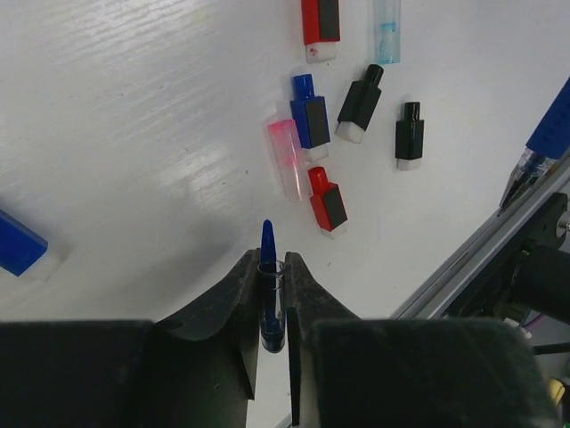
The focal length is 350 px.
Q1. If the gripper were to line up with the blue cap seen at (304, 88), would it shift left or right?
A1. Right

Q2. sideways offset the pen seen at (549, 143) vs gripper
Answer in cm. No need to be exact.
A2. Right by 8cm

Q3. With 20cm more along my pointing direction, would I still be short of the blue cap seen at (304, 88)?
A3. No

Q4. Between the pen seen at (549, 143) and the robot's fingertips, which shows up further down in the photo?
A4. The robot's fingertips

